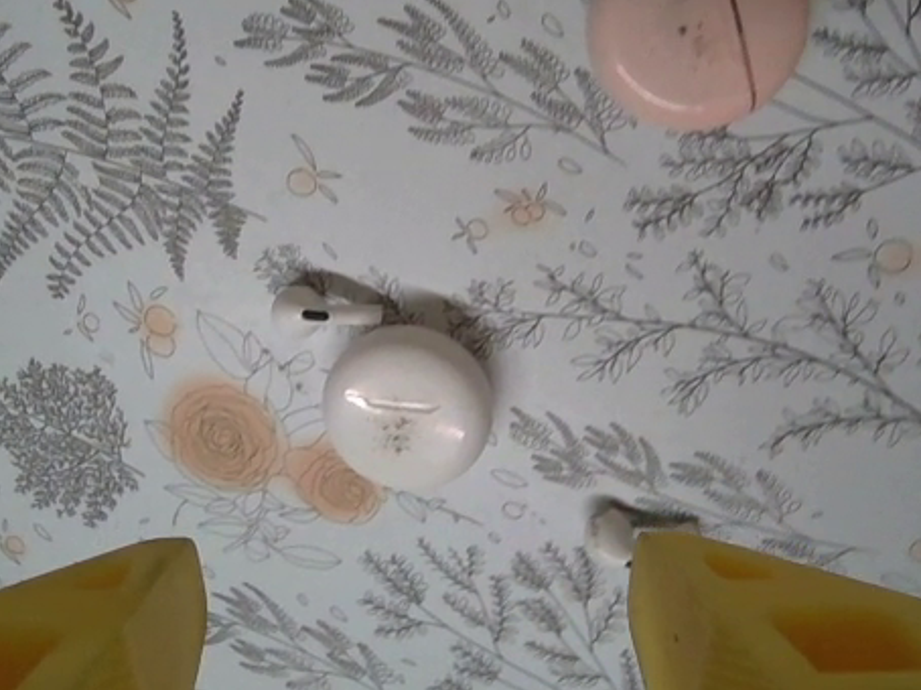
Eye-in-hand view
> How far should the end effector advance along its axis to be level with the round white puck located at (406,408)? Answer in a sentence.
Projected onto the approach axis, the distance from the fingertips to the round white puck located at (406,408) comes to 4 inches.
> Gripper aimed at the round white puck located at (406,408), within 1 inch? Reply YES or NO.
NO
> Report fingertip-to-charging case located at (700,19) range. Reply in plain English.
Distance from the fingertips to the charging case located at (700,19): 6 inches.
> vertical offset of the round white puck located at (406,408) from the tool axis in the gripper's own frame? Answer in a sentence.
The up/down move of the end effector in its own frame that lines it up with the round white puck located at (406,408) is 2 inches down.
